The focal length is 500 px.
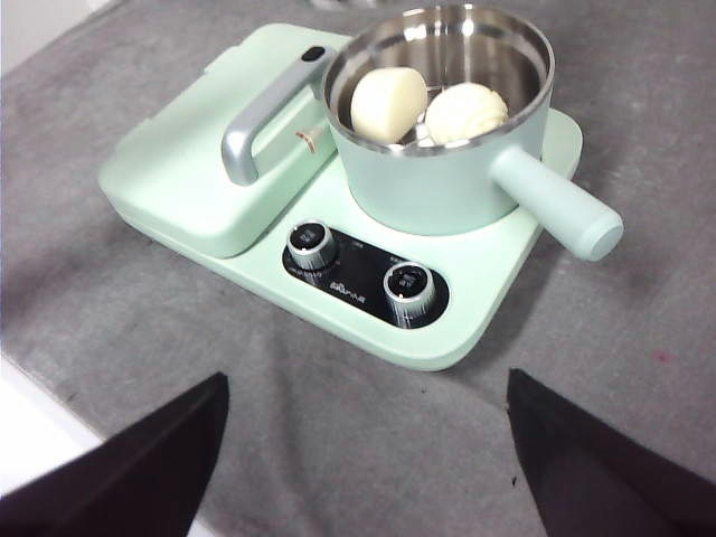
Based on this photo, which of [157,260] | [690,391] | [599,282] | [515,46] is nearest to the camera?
[690,391]

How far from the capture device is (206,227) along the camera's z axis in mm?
378

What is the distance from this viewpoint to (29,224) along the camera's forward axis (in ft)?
1.778

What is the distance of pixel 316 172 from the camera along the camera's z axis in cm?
43.0

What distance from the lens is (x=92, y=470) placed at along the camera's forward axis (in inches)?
3.13

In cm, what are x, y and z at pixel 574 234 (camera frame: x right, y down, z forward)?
(11.4, -1.8, 27.8)

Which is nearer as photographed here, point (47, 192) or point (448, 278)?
point (448, 278)

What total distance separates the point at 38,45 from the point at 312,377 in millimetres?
751

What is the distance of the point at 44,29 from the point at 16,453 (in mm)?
687

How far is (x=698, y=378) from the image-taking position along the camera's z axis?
1.098 feet

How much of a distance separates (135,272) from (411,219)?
0.275 meters

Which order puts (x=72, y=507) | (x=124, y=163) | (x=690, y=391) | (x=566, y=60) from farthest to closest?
1. (x=566, y=60)
2. (x=124, y=163)
3. (x=690, y=391)
4. (x=72, y=507)

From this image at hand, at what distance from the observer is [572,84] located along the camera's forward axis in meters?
0.528

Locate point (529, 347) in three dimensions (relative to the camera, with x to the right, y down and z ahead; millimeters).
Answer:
(118, 59, 368)

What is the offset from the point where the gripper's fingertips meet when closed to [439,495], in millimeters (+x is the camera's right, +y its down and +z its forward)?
(45, 115, 197)

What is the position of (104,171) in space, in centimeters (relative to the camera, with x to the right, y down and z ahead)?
(-22.5, -8.2, 43.5)

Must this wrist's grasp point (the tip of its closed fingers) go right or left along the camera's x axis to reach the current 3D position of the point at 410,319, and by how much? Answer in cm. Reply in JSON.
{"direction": "right", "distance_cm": 2.7}

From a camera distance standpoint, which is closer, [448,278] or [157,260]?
[448,278]

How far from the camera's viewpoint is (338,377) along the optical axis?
378mm

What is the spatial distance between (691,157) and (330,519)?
0.419 metres

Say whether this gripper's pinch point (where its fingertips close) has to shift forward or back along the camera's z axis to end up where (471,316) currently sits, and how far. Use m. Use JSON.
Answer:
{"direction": "forward", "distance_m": 0.206}

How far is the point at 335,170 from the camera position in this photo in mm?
433

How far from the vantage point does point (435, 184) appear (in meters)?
0.328

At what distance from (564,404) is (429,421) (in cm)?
25.7

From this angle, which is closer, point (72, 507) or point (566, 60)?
point (72, 507)

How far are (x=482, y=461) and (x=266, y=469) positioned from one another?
14.6 cm

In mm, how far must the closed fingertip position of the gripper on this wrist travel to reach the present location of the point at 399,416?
243
